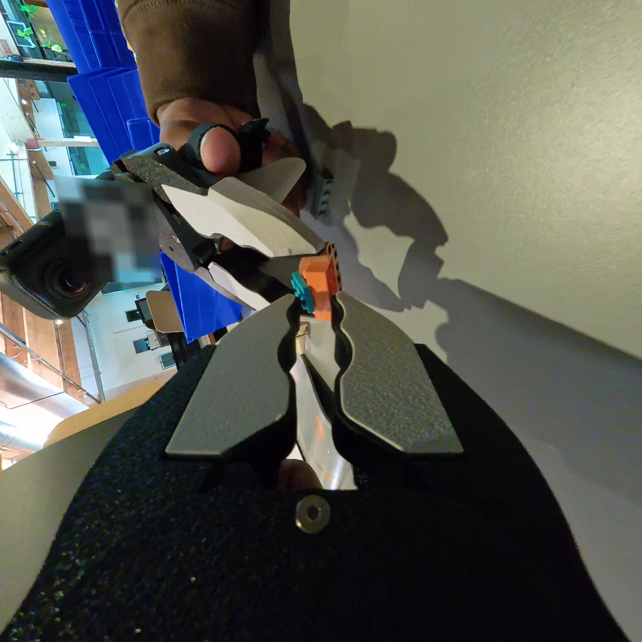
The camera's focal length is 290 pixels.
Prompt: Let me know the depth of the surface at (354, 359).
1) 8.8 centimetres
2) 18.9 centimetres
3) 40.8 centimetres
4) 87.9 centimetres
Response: 1) 8.8 centimetres

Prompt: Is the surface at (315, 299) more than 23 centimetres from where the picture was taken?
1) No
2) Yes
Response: 1) No

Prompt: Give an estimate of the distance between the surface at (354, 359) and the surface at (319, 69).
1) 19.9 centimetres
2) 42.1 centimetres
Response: 1) 19.9 centimetres

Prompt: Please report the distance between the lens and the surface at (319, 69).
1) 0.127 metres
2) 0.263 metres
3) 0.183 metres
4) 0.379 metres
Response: 3) 0.183 metres

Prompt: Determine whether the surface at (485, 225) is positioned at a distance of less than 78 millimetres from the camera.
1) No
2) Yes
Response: 1) No

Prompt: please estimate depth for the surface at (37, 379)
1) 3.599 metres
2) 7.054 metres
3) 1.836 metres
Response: 1) 3.599 metres

